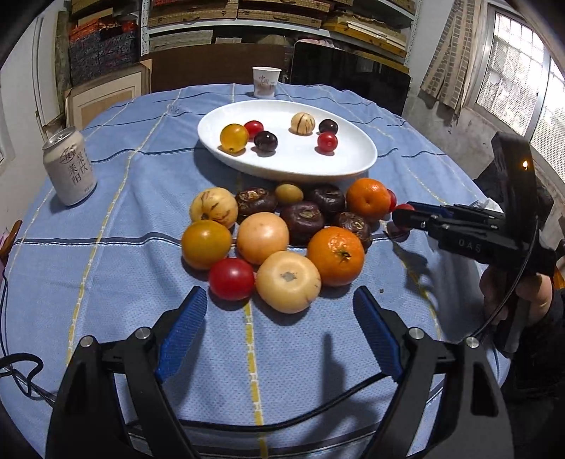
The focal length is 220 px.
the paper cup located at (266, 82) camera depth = 18in
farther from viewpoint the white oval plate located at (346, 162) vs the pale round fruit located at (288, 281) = the white oval plate
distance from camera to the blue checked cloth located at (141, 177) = 9in
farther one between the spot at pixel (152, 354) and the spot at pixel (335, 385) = the spot at pixel (335, 385)
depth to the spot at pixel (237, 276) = 5in
